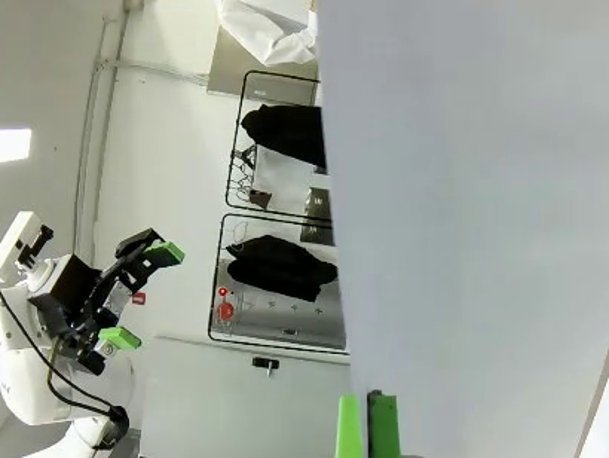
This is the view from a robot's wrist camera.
1. distance the point at (x=314, y=257) and the point at (x=150, y=335)
In m, please. Just the number.
1.48
2. What's the camera depth reading for the point at (x=285, y=421)? In m, please. Just the number.
4.24
3. Would you say the point at (x=233, y=430) sits under 8.4 m away from the camera? (yes/no)
Yes
4. How far apart are the point at (x=233, y=430) and the point at (x=299, y=34) in real space, point to point? In m, please. Just the number.
3.46
5. What depth does the camera see the point at (x=202, y=271) at? In m, please. Just the number.
4.00
6. If I'm looking through this camera, how far away is the point at (x=299, y=34)? In m, please. Just the number.
1.82
7. From this vantage point, how far off is the point at (x=150, y=335)? In m, please. Just the number.
4.15
8. camera to the point at (x=259, y=451) distance pls
In m, please. Just the number.
4.32
